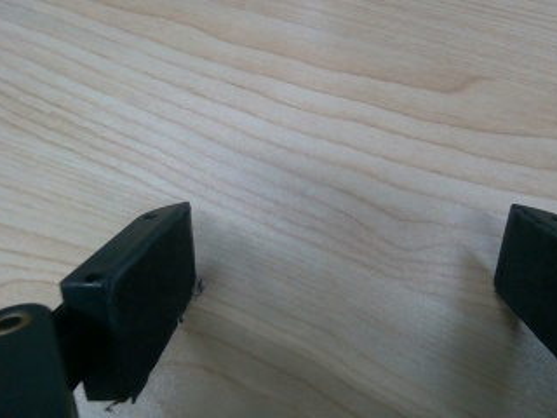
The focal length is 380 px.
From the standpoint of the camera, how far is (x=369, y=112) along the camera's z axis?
0.416 feet

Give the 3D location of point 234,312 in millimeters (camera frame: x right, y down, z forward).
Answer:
(-11, 27, 101)

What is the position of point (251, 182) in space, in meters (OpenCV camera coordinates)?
(-0.008, -0.008, 0.118)

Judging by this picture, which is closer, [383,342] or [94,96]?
[383,342]

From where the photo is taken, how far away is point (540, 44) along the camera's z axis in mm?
135

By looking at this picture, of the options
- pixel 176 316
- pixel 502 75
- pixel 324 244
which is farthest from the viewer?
pixel 502 75

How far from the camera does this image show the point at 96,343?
65 mm

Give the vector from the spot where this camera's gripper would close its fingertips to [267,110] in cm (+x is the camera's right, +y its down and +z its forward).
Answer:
(-2.1, -4.0, 1.9)

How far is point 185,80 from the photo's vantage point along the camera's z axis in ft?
0.46

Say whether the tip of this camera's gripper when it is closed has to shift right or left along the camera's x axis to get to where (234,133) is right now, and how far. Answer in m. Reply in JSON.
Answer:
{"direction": "left", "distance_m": 0.032}

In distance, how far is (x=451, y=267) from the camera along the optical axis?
0.331 ft

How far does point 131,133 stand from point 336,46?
0.08 metres

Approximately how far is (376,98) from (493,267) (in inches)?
2.63

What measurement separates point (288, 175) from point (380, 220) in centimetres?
3.2

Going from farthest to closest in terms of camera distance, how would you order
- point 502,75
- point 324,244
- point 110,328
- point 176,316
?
point 502,75 → point 324,244 → point 176,316 → point 110,328

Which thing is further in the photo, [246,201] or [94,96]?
[94,96]

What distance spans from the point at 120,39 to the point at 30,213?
7.6cm

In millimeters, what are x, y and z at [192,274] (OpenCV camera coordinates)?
(-23, 18, 104)

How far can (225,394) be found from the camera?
9.2cm

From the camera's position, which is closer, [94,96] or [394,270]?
[394,270]

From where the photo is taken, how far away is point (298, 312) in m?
0.10

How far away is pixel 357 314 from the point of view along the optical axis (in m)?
0.10

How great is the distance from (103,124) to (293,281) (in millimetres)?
85

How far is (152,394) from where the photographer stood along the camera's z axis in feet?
0.31

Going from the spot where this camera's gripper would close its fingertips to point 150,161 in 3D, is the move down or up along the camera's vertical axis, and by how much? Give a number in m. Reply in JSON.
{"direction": "up", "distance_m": 0.022}

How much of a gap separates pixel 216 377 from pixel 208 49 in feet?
0.38

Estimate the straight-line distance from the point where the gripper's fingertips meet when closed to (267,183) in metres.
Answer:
0.03
